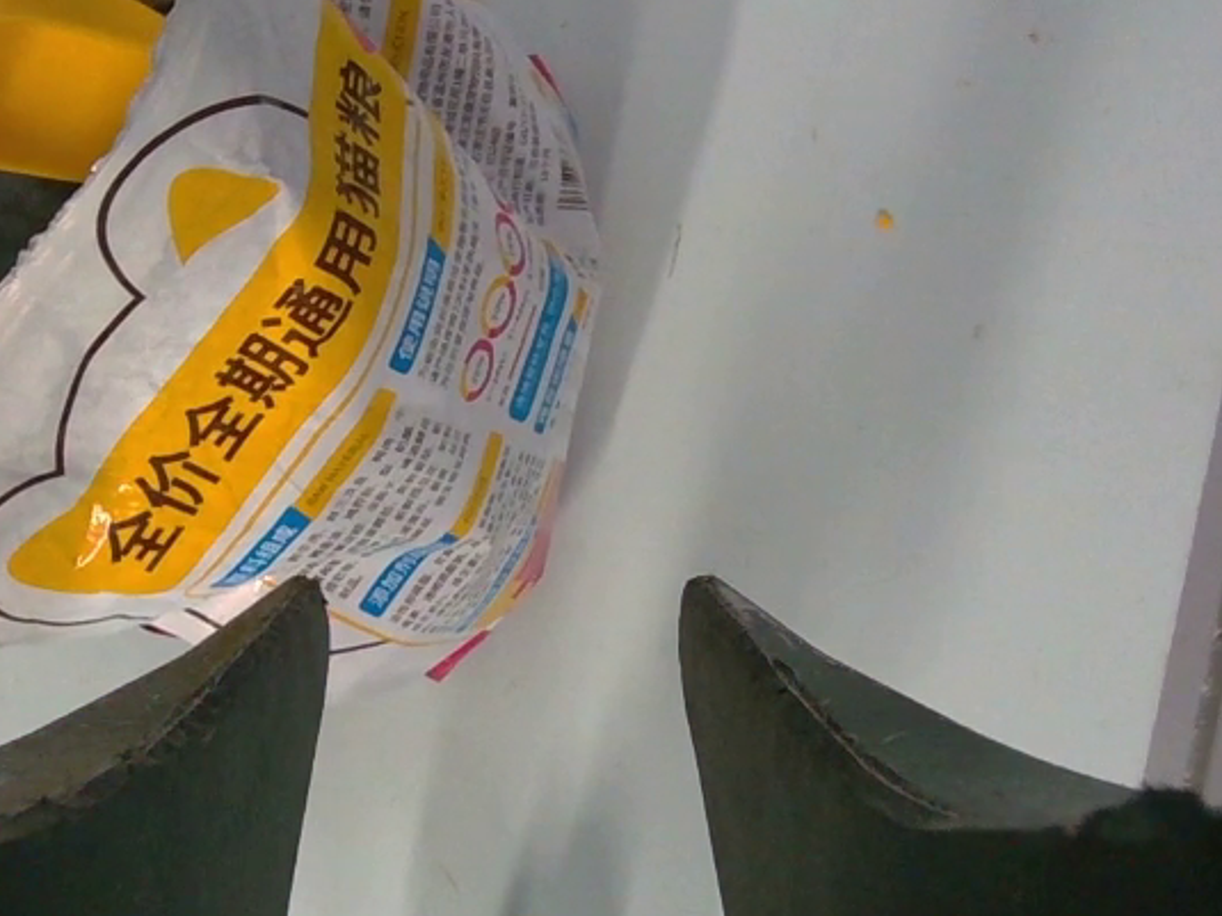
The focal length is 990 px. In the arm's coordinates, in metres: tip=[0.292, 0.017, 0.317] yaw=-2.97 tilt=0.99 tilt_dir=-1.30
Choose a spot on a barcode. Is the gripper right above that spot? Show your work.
Barcode: at (572, 202)
Going straight down, the gripper lands at: (606, 577)
Gap right in the picture ≈ -0.002 m
Gap up in the picture ≈ 0.127 m
Picture right, in the arm's axes = (cos(yaw), sin(yaw)) = (cos(-2.97), sin(-2.97)) = (-0.985, -0.171)
Picture up, in the arm's axes = (-sin(yaw), cos(yaw)) = (0.171, -0.985)
Move = gap right · picture right + gap up · picture up = -0.002 · (-0.985, -0.171) + 0.127 · (0.171, -0.985) = (0.024, -0.125) m
Target = tip + move = (0.292, 0.017) + (0.024, -0.125) = (0.316, -0.108) m
Distance to move = √(0.024² + (-0.125)²) = 0.127 m
Lined up (within 0.02 m)? 0.127 ≥ 0.02, so no
